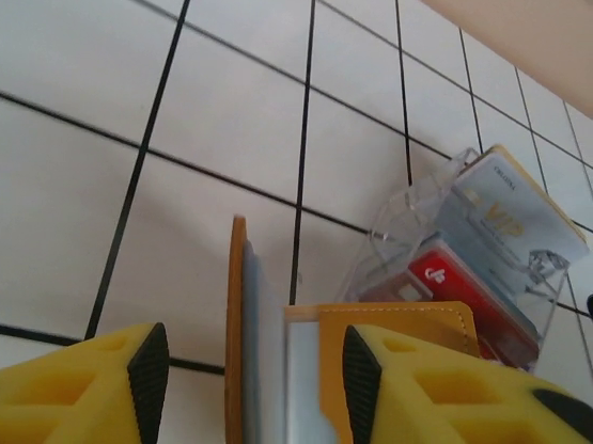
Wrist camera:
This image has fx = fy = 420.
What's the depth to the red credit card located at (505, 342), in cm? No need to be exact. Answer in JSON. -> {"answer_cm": 23}
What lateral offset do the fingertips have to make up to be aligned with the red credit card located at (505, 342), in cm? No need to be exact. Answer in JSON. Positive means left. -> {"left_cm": -14}
